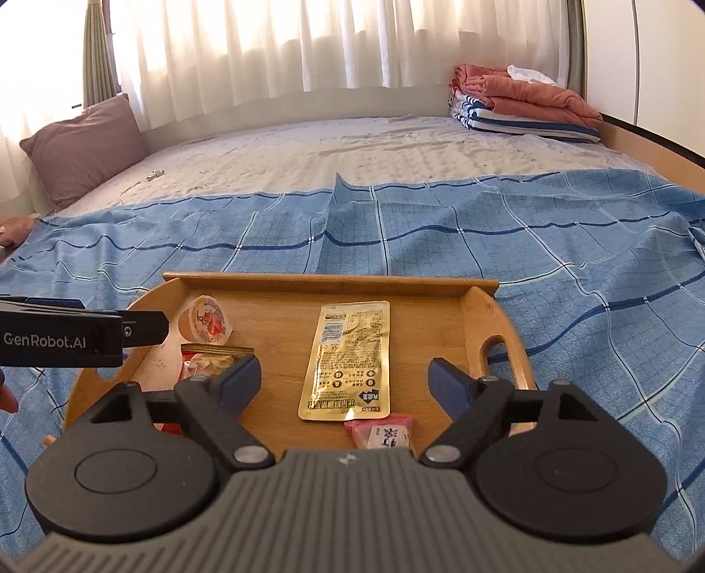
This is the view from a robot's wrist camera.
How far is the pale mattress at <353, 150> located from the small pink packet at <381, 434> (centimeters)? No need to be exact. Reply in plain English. The direct distance between the pale mattress at <353, 150> and the small pink packet at <381, 434> works out to 81 centimeters.
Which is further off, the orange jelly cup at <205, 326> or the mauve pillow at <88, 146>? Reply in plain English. Out of the orange jelly cup at <205, 326> and the mauve pillow at <88, 146>, the one further from the camera is the mauve pillow.
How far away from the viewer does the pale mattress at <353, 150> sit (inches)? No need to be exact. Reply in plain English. From the lens, the pale mattress at <353, 150> is about 34 inches away.
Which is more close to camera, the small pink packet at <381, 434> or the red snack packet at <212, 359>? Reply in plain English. The nearer to the camera, of the small pink packet at <381, 434> and the red snack packet at <212, 359>, is the small pink packet.
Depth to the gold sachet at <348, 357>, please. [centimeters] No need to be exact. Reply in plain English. Measured from the camera, the gold sachet at <348, 357> is 26 centimeters away.
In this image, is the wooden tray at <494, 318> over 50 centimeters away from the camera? no
